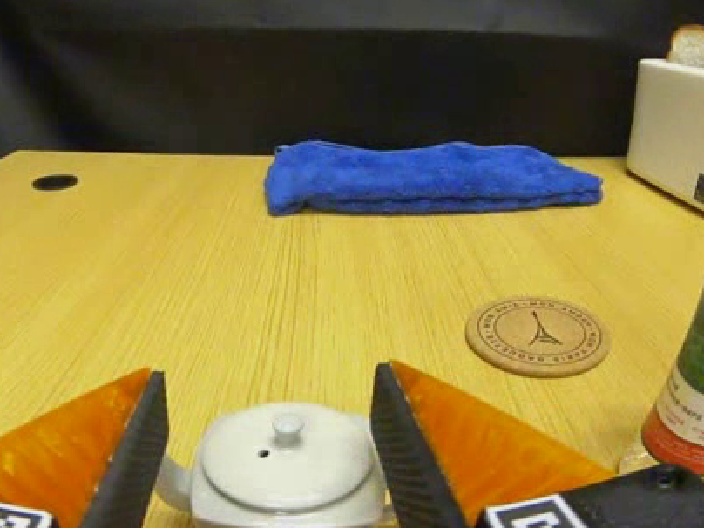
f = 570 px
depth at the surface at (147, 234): 43.8 cm
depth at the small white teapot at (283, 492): 12.4 cm
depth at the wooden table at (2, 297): 31.8 cm
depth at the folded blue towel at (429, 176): 51.9 cm
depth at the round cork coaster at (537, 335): 31.2 cm
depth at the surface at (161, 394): 13.5 cm
